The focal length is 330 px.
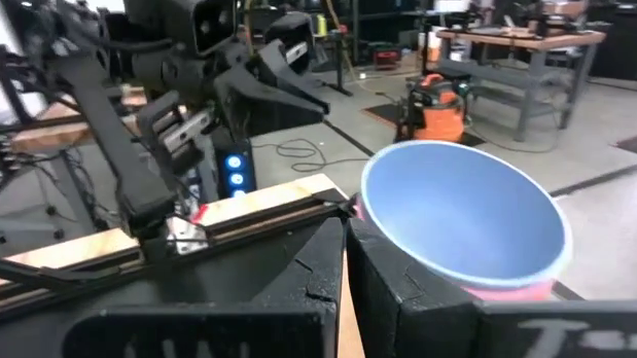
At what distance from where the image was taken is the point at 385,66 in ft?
18.256

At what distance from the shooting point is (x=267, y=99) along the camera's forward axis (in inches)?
9.49

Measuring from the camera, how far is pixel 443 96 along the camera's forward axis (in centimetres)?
261.2

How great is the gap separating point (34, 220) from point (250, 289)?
7.352 feet

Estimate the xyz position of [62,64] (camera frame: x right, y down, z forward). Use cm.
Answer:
(-37.7, -16.9, 48.7)

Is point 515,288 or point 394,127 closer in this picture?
point 515,288

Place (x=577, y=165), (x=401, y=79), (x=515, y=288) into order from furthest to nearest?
(x=401, y=79) > (x=577, y=165) > (x=515, y=288)

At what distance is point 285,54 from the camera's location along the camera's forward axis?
0.990 feet

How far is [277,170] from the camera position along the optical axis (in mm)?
2734

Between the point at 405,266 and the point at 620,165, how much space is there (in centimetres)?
324.2

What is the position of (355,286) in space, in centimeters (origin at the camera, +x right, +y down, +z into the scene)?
(1.0, 2.9, 8.9)

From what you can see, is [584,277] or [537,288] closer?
[537,288]

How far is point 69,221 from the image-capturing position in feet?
6.777

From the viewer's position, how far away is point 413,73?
17.334 ft

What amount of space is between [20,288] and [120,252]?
0.155 meters

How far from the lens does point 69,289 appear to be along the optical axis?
550 millimetres

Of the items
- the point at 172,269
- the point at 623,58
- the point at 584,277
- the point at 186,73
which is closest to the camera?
the point at 186,73

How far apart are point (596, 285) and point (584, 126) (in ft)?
7.329

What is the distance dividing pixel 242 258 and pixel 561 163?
9.126 feet

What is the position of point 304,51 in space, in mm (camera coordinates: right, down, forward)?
(-14, -122, 320)

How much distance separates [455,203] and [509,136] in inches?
124.65

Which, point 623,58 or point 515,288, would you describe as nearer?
point 515,288

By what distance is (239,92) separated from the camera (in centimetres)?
24.2
